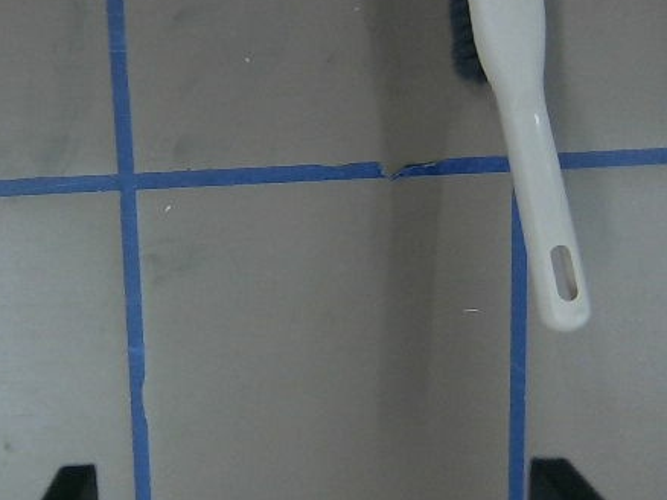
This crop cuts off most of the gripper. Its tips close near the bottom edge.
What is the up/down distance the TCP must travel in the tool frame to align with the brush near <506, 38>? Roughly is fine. Moving 13 cm up aligns it.
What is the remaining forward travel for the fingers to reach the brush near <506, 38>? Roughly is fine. That'd be 22 cm.
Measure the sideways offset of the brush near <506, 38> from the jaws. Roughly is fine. Roughly 12 cm to the right for the brush near <506, 38>.
